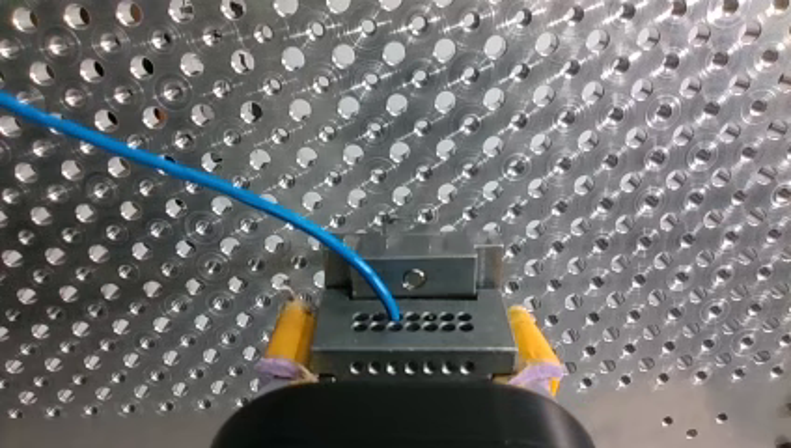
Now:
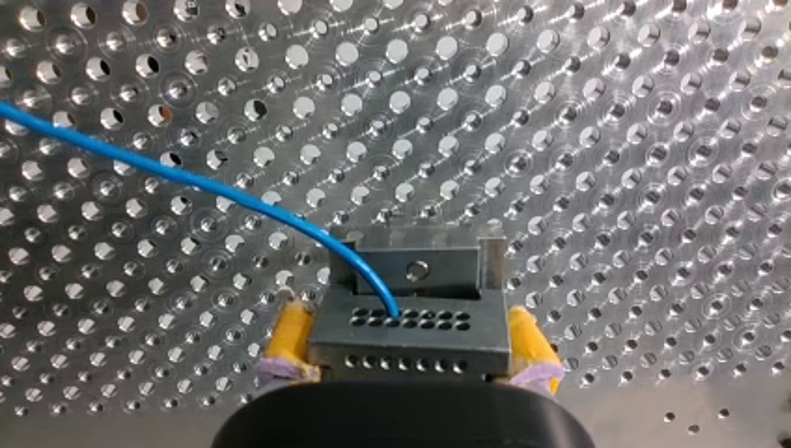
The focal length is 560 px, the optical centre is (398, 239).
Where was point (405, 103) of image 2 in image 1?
[403, 106]
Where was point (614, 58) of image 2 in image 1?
[613, 62]
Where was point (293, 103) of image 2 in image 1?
[290, 105]
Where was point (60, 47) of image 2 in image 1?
[54, 48]
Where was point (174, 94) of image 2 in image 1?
[169, 96]
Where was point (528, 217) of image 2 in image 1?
[526, 221]
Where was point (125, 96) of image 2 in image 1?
[120, 98]
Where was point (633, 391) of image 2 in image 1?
[631, 395]
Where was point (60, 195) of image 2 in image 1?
[54, 197]
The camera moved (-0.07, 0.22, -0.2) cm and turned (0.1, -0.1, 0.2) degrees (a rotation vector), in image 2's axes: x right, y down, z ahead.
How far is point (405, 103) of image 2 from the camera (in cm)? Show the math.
In image 1: (403, 106)
Lens distortion: small
Corrected for the turn = (403, 106) rotated by (-0.1, 0.1, -0.2) degrees = (404, 107)
Shift in y = 107 − 103 = 4 px, too small to triangulate
Depth by eye ≈ 23.7 cm
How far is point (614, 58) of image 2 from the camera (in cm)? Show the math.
In image 1: (613, 62)
Lens distortion: small
Corrected for the turn = (613, 62) rotated by (-0.1, 0.1, -0.2) degrees = (613, 62)
Shift in y = 62 − 58 = 4 px, too small to triangulate
Depth by eye ≈ 23.1 cm
